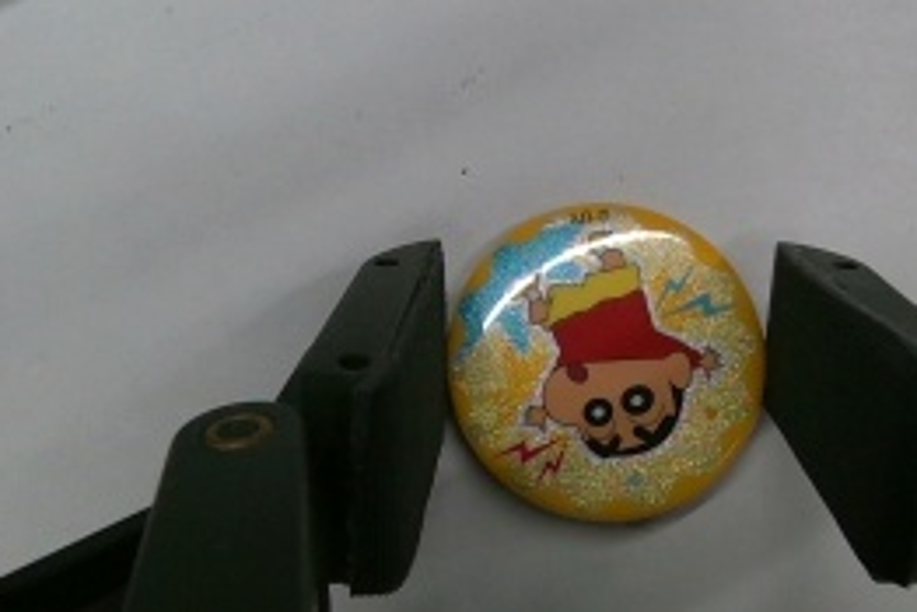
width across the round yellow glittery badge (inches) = 1.5
